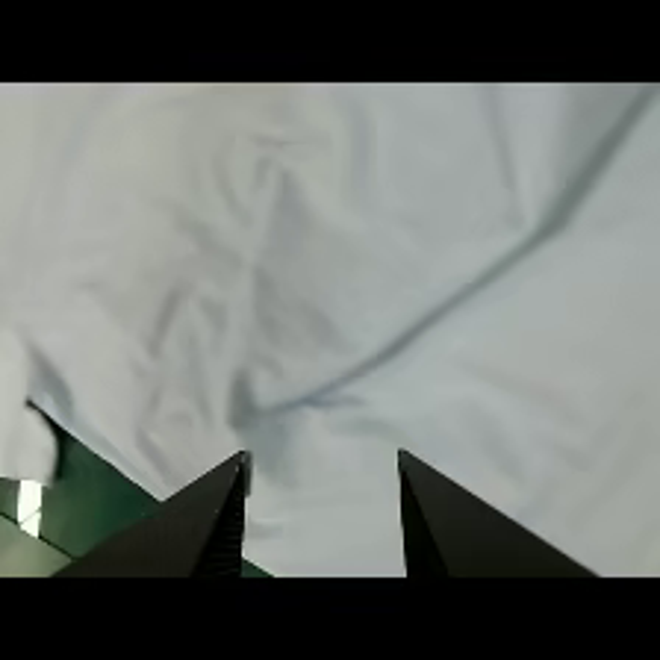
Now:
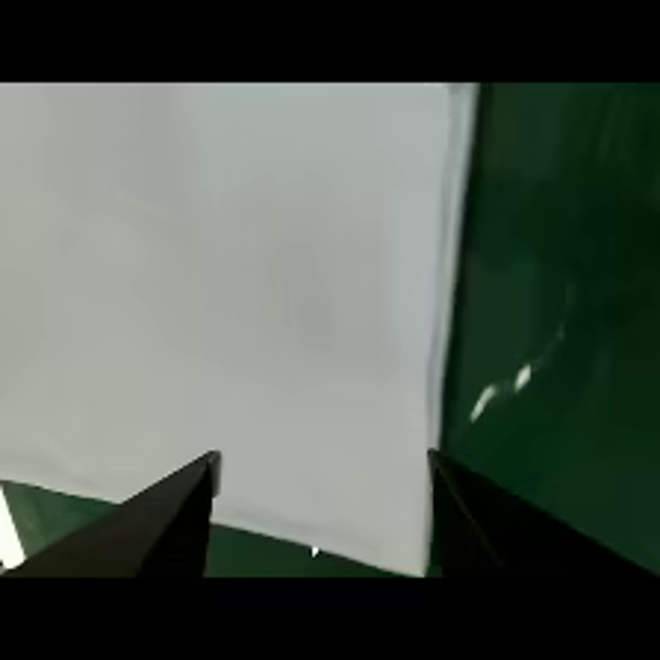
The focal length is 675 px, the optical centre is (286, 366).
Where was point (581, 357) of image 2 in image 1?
out of view
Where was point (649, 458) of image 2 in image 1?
out of view
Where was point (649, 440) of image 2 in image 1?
out of view
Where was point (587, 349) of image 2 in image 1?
out of view
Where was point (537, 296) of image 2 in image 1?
out of view
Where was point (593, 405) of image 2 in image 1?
out of view
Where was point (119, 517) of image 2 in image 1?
on the gripper
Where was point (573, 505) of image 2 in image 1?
out of view
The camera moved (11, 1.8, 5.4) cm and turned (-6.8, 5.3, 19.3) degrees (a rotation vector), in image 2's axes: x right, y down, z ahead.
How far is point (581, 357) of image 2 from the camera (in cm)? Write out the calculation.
Match in image 1: out of view, so can't triangulate
Estimated depth ≈ 23.2 cm
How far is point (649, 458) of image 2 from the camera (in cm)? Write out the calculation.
Match in image 1: out of view, so can't triangulate
Estimated depth ≈ 23.9 cm
